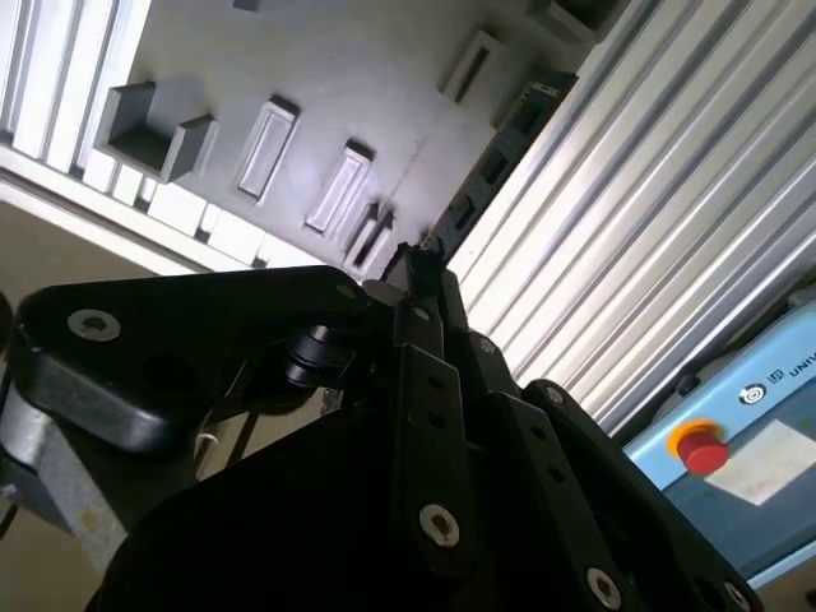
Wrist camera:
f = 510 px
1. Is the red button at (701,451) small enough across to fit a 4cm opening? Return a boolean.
True
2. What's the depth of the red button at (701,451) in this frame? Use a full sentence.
The range from the camera to the red button at (701,451) is 327mm.
